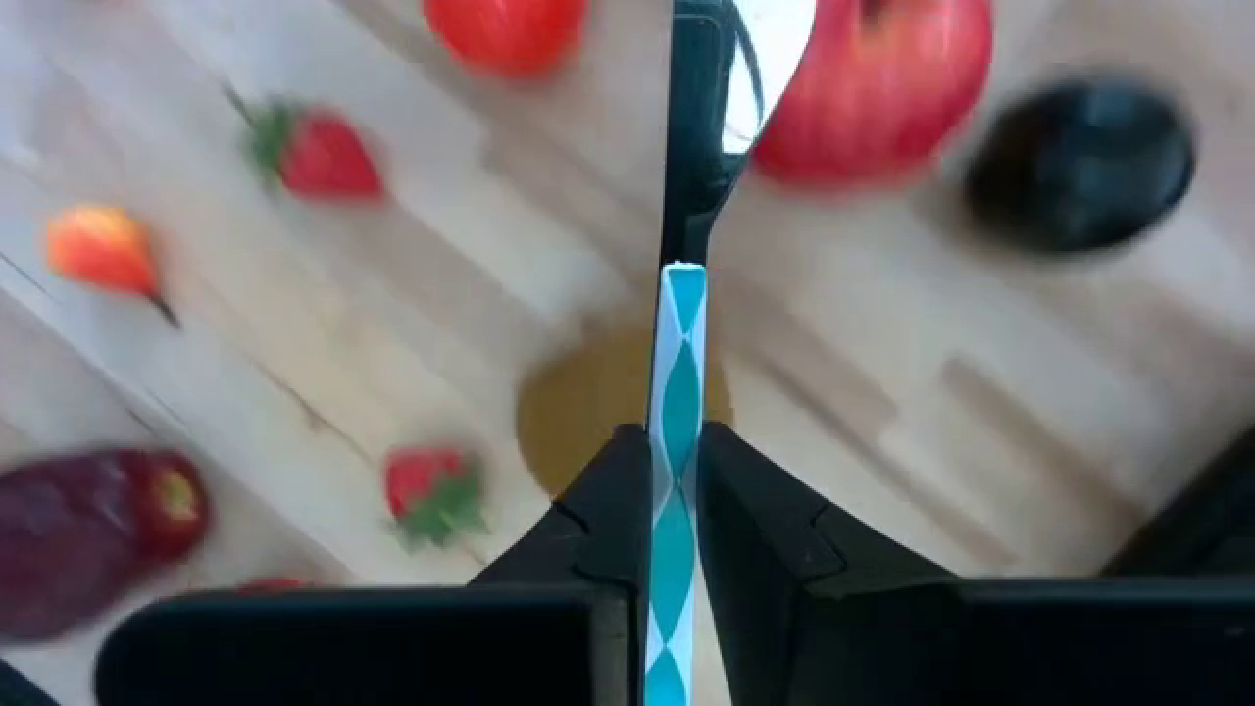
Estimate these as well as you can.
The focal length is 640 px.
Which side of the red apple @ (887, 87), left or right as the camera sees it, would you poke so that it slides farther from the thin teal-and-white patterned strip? Left
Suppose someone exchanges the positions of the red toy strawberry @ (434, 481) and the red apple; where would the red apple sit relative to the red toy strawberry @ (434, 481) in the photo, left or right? Left
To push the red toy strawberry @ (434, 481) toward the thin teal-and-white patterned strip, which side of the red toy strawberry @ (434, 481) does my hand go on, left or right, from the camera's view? Left
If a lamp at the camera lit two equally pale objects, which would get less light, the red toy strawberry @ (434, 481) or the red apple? The red toy strawberry
